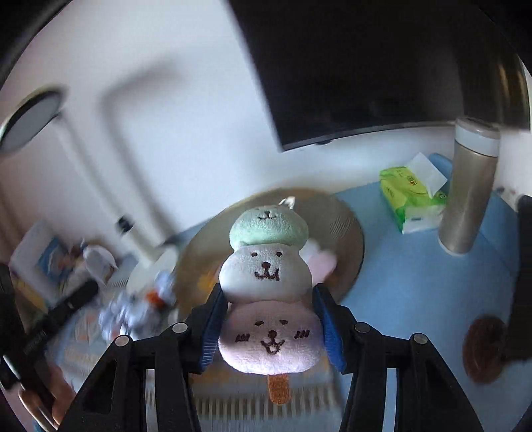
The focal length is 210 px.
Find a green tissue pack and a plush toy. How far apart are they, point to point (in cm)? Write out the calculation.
Green tissue pack: at (416, 212), depth ≈ 26.0 cm
Plush toy: at (259, 272), depth ≈ 10.2 cm
Gap in the image plane ≈ 24.4 cm
Depth gap = 26.0 - 10.2 = 15.8 cm
Distance = √(gap in the image plane² + depth gap²) = √(24.4² + 15.8²) = 29.1 cm
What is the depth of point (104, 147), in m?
0.310
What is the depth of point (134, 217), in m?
0.432
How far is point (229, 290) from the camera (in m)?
0.103
